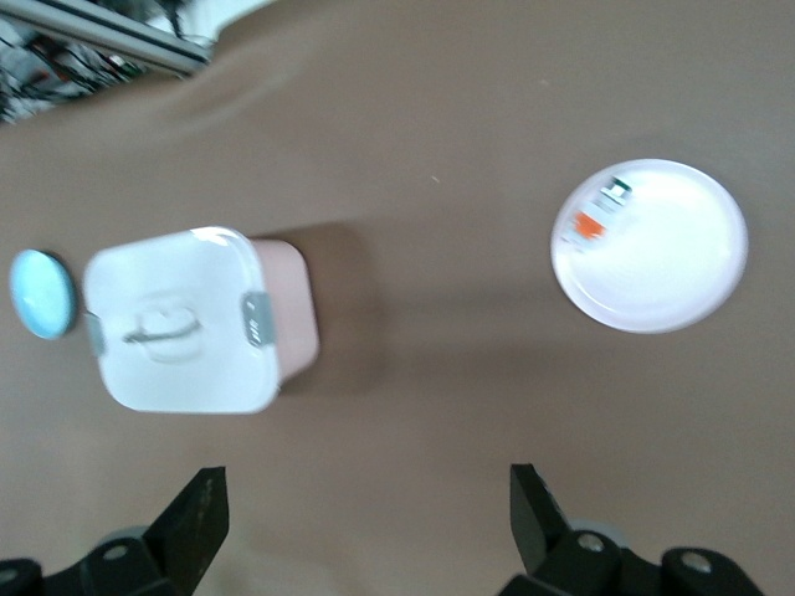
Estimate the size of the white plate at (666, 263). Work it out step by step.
Actual size ≈ 18.6 cm
Edge pixels: (649, 159), (649, 332)
Size in the image = 332 - 159 = 173 px
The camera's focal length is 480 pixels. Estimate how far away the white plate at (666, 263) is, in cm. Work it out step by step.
Depth = focal length · actual size / size in the image = 480 · 18.6 / 173 = 51.6 cm
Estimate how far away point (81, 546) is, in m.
1.11
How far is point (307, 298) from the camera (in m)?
0.70
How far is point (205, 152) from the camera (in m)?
0.77
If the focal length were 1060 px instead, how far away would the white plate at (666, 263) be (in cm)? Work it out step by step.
Depth = focal length · actual size / size in the image = 1060 · 18.6 / 173 = 114.0 cm
